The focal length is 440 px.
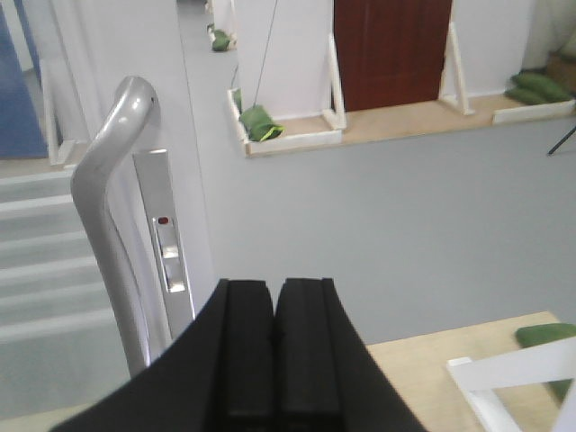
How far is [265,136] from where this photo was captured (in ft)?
9.114

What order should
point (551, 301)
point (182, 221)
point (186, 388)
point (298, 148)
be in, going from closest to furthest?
1. point (186, 388)
2. point (182, 221)
3. point (551, 301)
4. point (298, 148)

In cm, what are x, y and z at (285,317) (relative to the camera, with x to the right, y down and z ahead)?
(0.2, 2.6, 9.6)

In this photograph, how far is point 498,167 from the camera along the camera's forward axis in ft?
8.264

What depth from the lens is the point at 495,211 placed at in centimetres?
214.2

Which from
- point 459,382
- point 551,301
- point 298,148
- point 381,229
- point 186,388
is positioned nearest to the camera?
point 186,388

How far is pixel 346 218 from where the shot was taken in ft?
7.095

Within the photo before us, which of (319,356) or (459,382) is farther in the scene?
(459,382)

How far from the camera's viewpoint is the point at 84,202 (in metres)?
0.337

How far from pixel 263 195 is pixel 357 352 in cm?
230.4

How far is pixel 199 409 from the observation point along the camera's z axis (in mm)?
69

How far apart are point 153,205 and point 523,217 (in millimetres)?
2110

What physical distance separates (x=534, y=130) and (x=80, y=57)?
125.93 inches

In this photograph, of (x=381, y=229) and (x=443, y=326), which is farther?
(x=381, y=229)

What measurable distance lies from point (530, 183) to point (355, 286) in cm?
126.1

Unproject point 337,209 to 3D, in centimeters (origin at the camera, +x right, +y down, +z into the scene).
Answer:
(31.1, 5.8, 224.1)

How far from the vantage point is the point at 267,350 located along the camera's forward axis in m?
0.091

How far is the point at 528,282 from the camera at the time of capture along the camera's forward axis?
5.582ft

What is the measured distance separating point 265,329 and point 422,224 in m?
2.098

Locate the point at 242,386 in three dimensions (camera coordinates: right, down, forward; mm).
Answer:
(-6, 35, 83)

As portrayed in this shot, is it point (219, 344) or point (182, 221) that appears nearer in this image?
point (219, 344)

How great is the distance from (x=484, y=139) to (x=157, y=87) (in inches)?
114.00

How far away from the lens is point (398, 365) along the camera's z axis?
53.24 inches
